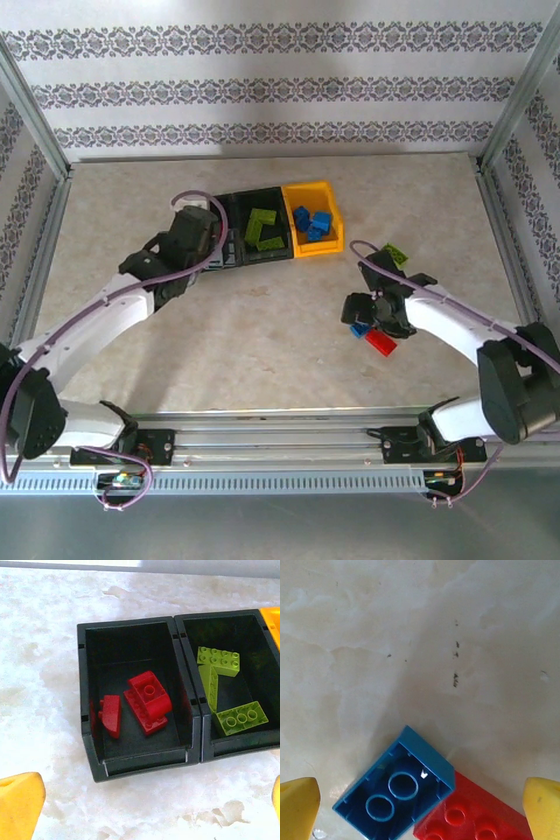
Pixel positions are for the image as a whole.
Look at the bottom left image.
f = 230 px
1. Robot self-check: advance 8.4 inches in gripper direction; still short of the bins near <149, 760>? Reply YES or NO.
NO
